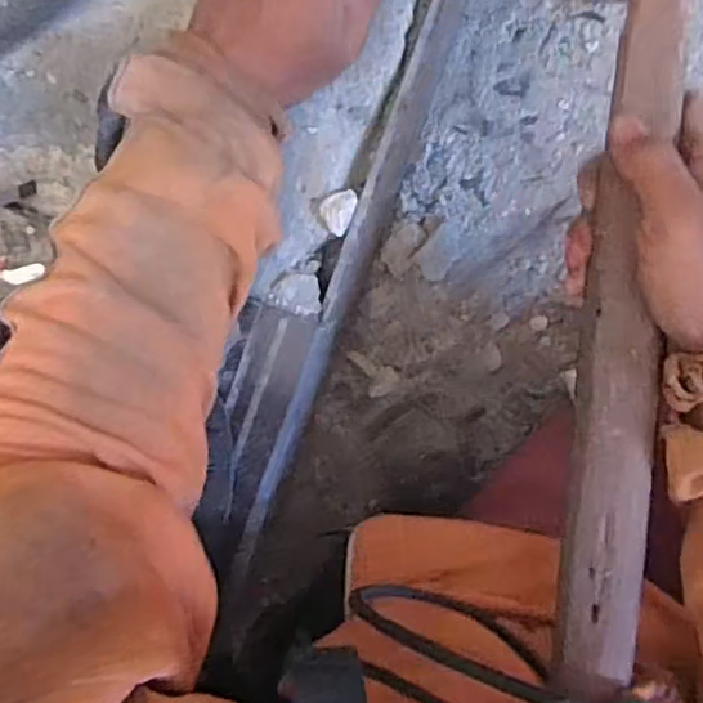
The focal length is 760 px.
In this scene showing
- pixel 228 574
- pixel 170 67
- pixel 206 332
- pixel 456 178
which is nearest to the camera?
pixel 170 67

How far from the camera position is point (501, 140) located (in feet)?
1.75

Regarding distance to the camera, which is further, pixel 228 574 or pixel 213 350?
pixel 228 574

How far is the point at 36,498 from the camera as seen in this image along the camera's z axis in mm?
304

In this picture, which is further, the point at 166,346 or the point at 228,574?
the point at 228,574

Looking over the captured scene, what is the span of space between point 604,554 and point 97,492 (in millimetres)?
222

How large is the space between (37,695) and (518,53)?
18.68 inches

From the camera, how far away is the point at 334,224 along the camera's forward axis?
39.7cm

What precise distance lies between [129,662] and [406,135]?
15.52 inches

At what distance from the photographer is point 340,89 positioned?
1.269 ft

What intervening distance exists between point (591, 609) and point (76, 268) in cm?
28.0

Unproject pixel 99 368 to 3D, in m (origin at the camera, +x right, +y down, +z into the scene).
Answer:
(-0.109, 0.007, 0.341)

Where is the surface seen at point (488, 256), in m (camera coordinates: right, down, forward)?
(0.100, -0.069, 0.543)

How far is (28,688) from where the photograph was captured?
23.2cm

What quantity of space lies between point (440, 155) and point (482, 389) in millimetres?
175

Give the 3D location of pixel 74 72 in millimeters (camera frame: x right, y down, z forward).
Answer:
(-148, -149, 410)

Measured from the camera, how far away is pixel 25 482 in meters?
0.31

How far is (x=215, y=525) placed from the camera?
414 millimetres

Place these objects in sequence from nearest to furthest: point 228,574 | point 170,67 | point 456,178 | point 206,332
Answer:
point 170,67, point 206,332, point 228,574, point 456,178

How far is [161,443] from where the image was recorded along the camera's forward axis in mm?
359

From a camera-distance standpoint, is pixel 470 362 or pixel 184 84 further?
pixel 470 362

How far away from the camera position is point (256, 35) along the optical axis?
329mm

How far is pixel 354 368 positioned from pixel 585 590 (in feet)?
0.89
